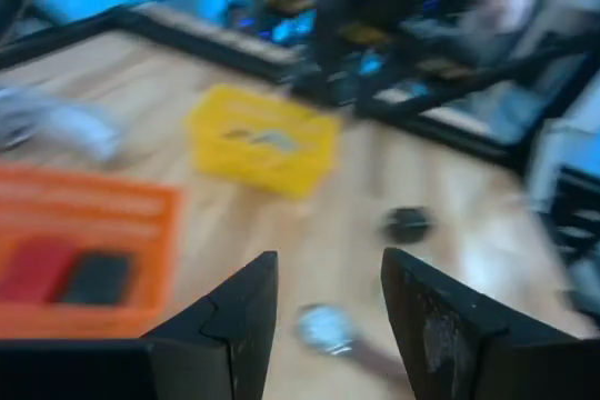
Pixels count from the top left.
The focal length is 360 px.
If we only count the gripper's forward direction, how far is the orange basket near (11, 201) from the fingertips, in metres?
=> 0.146 m in the pointing direction.
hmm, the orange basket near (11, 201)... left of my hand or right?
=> Hmm, left.
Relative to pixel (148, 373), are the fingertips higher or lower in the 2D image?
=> The fingertips are higher in the 2D image.
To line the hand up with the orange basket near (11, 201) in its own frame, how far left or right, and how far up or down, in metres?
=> It's 0.221 m left and 0.031 m down in the gripper's frame.
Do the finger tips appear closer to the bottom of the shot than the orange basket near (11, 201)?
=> Yes.
